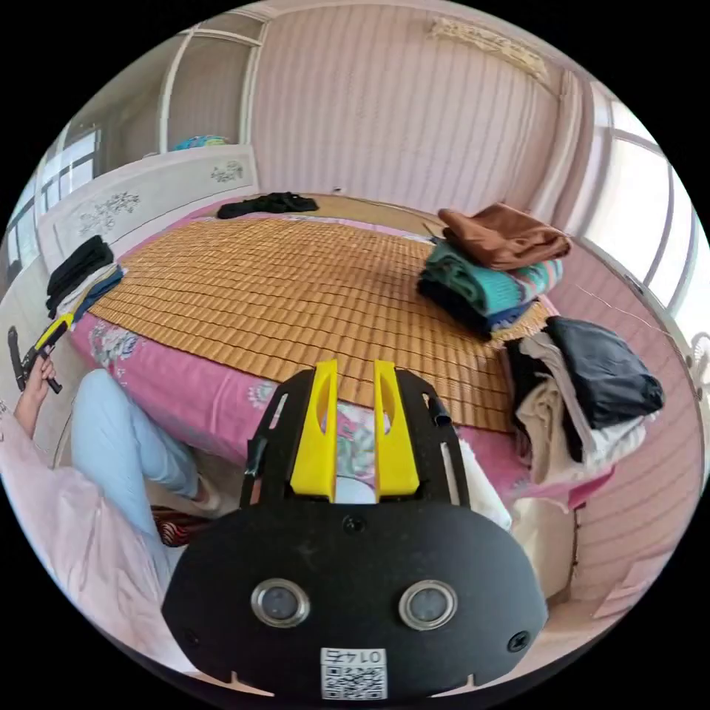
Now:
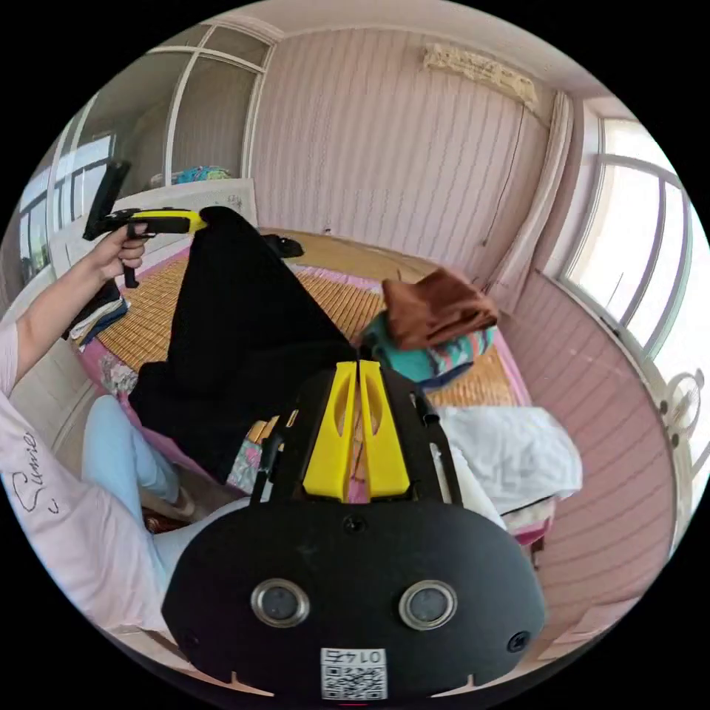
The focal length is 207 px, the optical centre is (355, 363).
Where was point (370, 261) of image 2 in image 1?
[391, 215]
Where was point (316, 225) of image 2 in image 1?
[324, 186]
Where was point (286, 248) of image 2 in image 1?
[299, 203]
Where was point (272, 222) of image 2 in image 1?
[275, 185]
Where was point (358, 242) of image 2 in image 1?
[371, 201]
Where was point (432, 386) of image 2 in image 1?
[508, 321]
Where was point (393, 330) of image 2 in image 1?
[475, 249]
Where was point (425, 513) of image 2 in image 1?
on the gripper
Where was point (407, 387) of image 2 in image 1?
on the gripper
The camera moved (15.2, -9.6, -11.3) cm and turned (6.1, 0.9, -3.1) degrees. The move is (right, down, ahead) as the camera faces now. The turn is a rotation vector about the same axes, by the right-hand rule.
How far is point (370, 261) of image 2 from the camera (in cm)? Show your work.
Match in image 1: (391, 215)
Lens distortion: too large to triangulate
Estimated depth ≈ 129.7 cm
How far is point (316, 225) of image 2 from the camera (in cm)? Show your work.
Match in image 1: (324, 186)
Lens distortion: too large to triangulate
Estimated depth ≈ 163.2 cm
